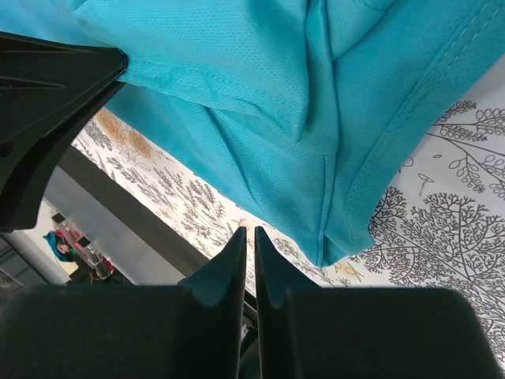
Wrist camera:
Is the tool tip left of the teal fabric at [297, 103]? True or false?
True

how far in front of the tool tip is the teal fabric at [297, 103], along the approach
Approximately 0.025 m

